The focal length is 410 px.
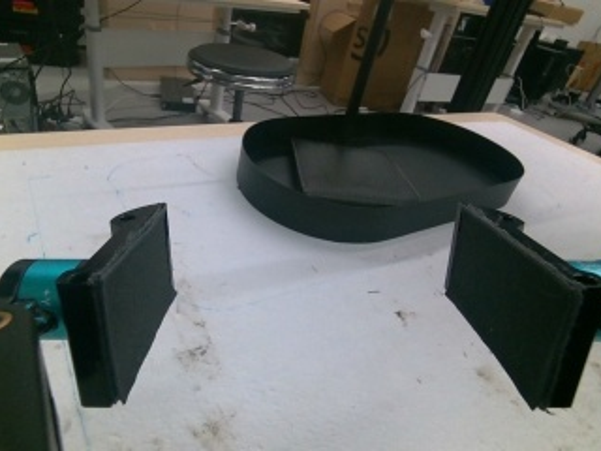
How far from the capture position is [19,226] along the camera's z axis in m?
0.233

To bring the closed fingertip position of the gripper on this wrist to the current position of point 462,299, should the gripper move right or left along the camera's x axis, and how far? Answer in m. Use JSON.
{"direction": "right", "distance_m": 0.039}

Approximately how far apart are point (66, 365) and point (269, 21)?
303.7 centimetres

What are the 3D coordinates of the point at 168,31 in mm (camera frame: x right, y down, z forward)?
(-562, -822, 1683)

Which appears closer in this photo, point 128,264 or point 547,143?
point 128,264

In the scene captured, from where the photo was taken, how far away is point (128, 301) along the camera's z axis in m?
0.077

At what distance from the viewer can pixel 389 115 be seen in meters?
0.462

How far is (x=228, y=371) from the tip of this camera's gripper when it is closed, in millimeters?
101

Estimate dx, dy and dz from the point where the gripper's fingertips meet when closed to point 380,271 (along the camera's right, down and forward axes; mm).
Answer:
(50, 23, 159)

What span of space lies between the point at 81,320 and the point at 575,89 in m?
4.711

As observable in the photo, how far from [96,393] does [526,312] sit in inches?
3.27

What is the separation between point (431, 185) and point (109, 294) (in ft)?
1.224

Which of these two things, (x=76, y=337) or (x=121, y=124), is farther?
(x=121, y=124)

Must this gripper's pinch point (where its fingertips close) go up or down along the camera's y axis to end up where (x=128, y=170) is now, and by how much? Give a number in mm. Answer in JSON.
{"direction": "up", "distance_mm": 51}

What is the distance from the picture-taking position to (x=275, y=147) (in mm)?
382

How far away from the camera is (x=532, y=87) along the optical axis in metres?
3.793

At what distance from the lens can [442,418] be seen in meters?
0.192

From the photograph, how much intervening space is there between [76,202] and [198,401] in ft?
0.553

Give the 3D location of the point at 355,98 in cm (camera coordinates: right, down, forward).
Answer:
(5.4, -12.5, 40.6)

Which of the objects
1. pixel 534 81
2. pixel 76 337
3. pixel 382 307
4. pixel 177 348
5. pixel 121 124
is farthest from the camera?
pixel 534 81

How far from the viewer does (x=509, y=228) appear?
0.305 feet

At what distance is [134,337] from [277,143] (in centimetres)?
31.9

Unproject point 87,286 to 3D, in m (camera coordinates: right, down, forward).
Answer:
(-0.036, 0.010, 0.066)

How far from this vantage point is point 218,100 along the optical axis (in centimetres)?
203.5

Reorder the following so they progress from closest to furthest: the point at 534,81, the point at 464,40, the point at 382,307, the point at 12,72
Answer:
the point at 382,307 → the point at 12,72 → the point at 464,40 → the point at 534,81

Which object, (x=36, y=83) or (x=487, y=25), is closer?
(x=487, y=25)

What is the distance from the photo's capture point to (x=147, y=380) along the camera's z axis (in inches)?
6.82
